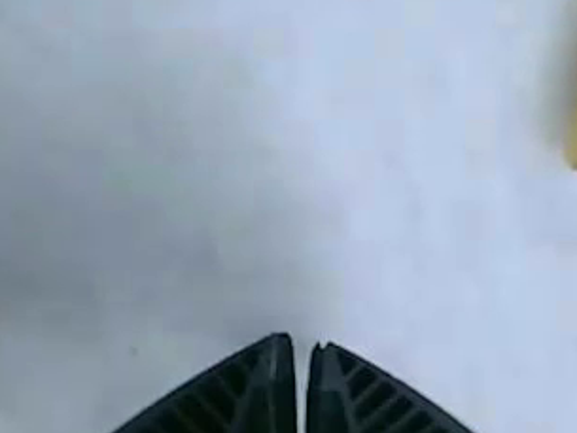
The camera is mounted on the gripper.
What's the z-distance of the surface at (188, 254) from the camera?
A. 202mm
B. 77mm
C. 125mm
D. 47mm
C
What's the z-distance of the surface at (55, 222) from the camera?
A. 124mm
B. 69mm
C. 223mm
A
What's the z-distance of the surface at (472, 316) from the camera?
A. 125mm
B. 40mm
C. 71mm
D. 23mm
A
What's the z-distance of the surface at (513, 190) from the camera?
A. 78mm
B. 35mm
C. 116mm
D. 52mm
C
What's the z-distance of the surface at (377, 407) from the camera?
A. 112mm
B. 245mm
A
What's the z-distance of the surface at (472, 169) from the camera?
A. 115mm
B. 192mm
A
